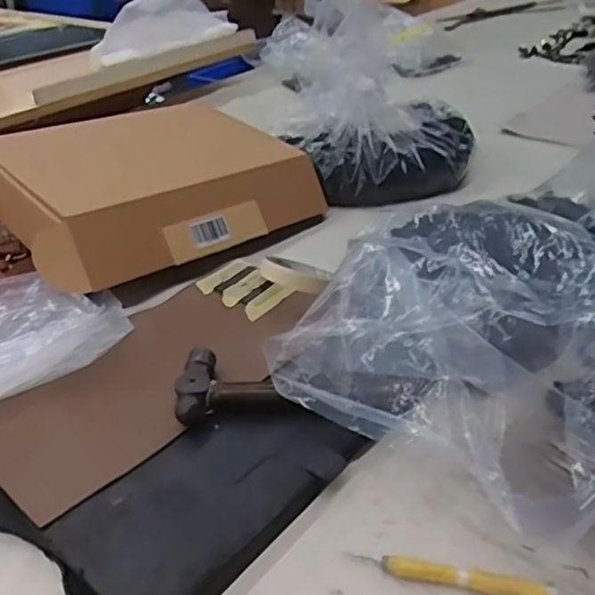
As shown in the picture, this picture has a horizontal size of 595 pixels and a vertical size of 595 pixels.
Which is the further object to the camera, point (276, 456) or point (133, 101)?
point (133, 101)

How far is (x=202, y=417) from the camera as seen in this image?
0.518 meters

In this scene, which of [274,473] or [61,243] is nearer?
[274,473]

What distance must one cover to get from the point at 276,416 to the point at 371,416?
0.278 ft

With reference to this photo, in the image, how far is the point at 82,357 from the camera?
0.559 m

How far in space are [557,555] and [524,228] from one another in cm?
30.9

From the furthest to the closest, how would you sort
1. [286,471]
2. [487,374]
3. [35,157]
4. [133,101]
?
[133,101] > [35,157] > [487,374] > [286,471]

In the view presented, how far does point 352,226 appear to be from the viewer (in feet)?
2.998

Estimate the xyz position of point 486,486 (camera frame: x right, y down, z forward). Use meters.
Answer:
(0.126, 0.126, 0.428)

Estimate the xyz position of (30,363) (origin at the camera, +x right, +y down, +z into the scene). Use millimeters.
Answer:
(-243, 60, 575)

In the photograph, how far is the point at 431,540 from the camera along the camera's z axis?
1.439ft

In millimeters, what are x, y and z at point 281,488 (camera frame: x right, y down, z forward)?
(-11, 139, 464)

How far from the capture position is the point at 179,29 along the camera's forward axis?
1.444 metres

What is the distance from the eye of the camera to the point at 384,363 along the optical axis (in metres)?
0.515

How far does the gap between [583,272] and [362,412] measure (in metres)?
0.229

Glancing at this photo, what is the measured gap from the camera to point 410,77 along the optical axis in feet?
5.488

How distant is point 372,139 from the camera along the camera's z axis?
3.093 ft

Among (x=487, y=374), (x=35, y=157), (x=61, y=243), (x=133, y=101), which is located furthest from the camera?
(x=133, y=101)

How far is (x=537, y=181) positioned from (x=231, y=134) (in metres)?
0.556

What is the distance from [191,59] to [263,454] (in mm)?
1150

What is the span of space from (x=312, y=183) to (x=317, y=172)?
0.083 ft

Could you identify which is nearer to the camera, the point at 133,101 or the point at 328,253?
the point at 328,253

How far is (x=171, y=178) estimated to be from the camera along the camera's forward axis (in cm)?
82.6
